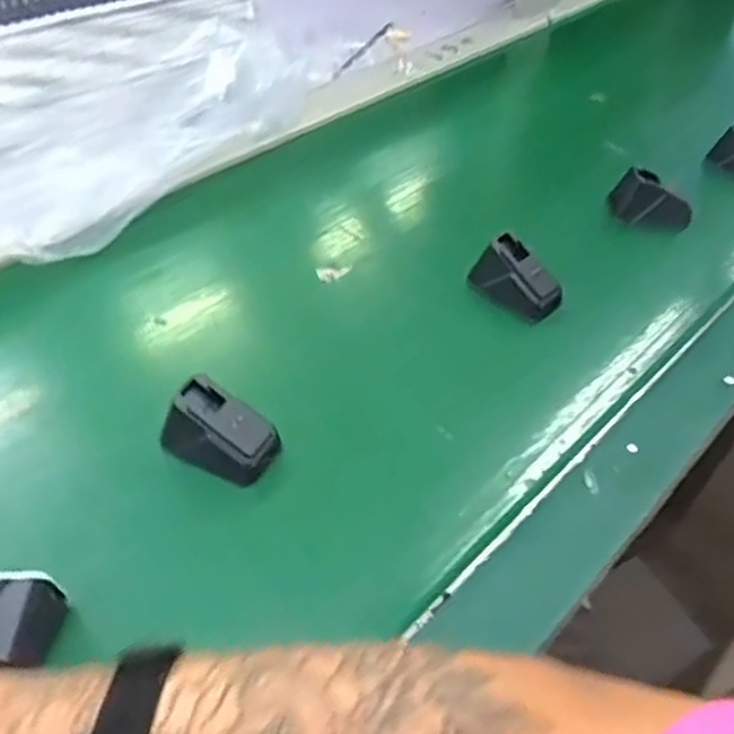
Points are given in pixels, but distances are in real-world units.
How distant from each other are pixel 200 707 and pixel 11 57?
540 mm

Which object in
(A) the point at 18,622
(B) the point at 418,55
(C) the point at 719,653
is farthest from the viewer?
(C) the point at 719,653

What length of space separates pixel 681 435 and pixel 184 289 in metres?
0.833

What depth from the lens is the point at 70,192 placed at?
2.003 feet

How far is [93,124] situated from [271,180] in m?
0.503

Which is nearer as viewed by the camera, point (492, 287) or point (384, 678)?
point (384, 678)

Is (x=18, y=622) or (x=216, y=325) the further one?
(x=216, y=325)

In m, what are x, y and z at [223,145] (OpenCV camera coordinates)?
(-0.123, -0.190, 0.661)

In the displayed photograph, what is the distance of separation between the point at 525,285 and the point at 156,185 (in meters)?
0.309

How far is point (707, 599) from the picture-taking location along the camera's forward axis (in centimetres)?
113.5

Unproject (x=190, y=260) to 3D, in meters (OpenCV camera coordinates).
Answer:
(-0.262, -0.158, 1.143)

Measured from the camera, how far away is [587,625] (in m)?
1.255

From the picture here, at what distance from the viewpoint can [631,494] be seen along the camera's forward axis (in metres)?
0.482

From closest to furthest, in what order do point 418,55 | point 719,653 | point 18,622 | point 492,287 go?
point 18,622, point 492,287, point 418,55, point 719,653

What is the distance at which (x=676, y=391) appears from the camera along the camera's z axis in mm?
558

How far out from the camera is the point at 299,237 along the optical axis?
4.084 feet

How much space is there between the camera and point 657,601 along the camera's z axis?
1.178m

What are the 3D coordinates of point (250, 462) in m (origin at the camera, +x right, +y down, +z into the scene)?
(-0.069, 0.056, 0.456)

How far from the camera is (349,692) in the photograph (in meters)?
0.260

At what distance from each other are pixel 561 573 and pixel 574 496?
0.048 metres

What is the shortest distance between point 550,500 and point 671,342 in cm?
17.9

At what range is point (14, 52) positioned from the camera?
0.604 metres

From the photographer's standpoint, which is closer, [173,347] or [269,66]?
[269,66]
